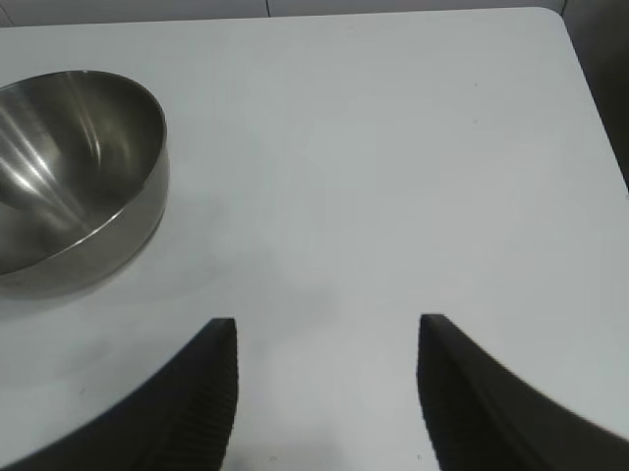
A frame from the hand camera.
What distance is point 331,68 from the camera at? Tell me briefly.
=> The z-distance from the camera to point 331,68 is 57.2 cm.
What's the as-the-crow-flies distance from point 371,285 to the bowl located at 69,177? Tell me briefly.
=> A string stretched from point 371,285 to the bowl located at 69,177 would measure 29.5 cm.
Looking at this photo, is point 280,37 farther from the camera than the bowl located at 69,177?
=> Yes
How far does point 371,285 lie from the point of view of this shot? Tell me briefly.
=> From the viewpoint of this photo, point 371,285 is 38.3 cm away.
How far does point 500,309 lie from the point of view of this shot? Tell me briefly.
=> From the viewpoint of this photo, point 500,309 is 36.4 cm away.
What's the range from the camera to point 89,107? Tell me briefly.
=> From where the picture was taken, point 89,107 is about 45.1 cm away.
